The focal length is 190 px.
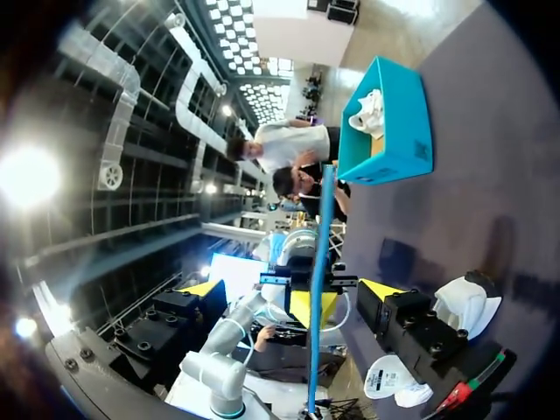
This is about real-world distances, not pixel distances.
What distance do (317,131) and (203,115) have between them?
19.713 ft

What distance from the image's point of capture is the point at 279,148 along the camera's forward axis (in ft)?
4.581

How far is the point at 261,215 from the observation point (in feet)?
24.296

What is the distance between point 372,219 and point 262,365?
2871 millimetres

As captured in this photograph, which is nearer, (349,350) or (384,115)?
(384,115)

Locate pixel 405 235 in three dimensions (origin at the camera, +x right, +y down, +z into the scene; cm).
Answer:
(29.4, 5.4, 41.3)

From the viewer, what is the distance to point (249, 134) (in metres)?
7.654

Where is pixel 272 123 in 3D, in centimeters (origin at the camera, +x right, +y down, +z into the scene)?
(-16.9, -77.8, 142.8)

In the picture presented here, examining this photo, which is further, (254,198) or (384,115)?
(254,198)

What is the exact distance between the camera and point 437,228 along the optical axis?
11.59 inches

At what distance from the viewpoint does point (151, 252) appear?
418.7cm

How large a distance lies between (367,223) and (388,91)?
48.8 cm

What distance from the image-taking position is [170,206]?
5.054 m

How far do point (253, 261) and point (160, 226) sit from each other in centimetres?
462.3

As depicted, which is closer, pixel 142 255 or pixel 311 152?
pixel 311 152

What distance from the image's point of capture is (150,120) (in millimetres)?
3391

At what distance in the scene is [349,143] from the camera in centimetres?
66.6

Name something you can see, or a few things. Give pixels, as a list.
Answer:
- insole (386, 376)
